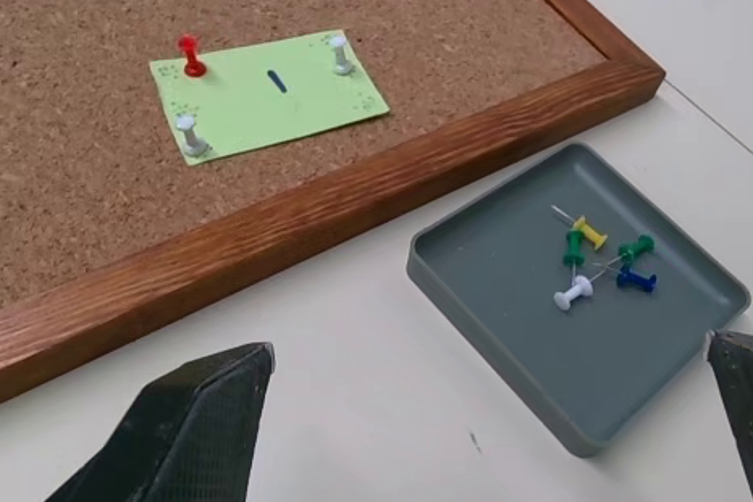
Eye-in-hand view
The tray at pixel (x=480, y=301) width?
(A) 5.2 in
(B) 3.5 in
(B) 3.5 in
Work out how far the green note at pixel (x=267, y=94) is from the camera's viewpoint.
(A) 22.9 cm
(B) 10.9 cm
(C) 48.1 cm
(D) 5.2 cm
(A) 22.9 cm
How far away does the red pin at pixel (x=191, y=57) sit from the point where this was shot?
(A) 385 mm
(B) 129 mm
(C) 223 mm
(C) 223 mm
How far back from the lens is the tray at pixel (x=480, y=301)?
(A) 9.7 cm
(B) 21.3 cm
(B) 21.3 cm
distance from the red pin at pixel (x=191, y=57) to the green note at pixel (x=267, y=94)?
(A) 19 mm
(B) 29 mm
(B) 29 mm
